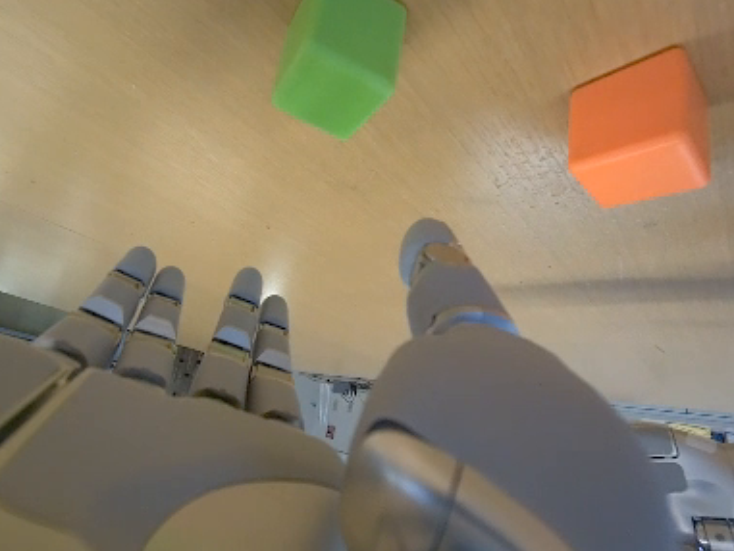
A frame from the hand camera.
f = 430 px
> Give the 3D distance separating point x=419, y=0 and point x=598, y=114. Give it in millimetres.
95
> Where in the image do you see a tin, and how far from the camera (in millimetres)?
Not in view
> Who's farther from the camera here, point x=702, y=26 or the small green block at x=338, y=47?
point x=702, y=26
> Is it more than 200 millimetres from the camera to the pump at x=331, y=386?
Not visible
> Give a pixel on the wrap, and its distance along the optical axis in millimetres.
Not visible
